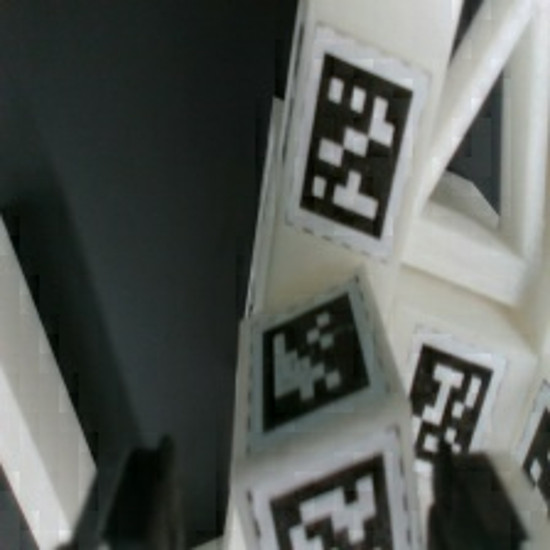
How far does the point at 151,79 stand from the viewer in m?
0.179

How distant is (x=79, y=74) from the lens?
0.585 feet

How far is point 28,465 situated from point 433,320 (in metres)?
0.200

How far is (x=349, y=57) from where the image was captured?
0.085m

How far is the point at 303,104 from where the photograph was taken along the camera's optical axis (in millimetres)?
87

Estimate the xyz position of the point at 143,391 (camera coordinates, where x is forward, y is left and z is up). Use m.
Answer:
(0.220, 0.077, -0.039)

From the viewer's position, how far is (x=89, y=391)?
0.721ft

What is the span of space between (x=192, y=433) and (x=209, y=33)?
0.417ft

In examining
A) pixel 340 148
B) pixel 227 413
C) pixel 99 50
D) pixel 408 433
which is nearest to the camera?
pixel 408 433

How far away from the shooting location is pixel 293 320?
0.091 meters

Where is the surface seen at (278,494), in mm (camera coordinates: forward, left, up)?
(70, 0, -23)

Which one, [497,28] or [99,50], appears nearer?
[497,28]

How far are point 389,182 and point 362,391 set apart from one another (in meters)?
0.033

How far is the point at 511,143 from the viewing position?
0.344 feet

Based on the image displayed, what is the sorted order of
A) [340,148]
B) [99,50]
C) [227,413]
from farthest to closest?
[227,413] → [99,50] → [340,148]

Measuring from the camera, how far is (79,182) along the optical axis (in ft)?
0.625

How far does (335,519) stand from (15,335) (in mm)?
185

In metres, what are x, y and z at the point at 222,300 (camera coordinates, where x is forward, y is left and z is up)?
(0.207, 0.030, -0.009)

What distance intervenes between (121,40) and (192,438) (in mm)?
127

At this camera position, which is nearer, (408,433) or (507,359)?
(408,433)

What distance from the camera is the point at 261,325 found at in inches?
3.67

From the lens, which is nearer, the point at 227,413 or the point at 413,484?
the point at 413,484

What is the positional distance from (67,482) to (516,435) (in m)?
0.213
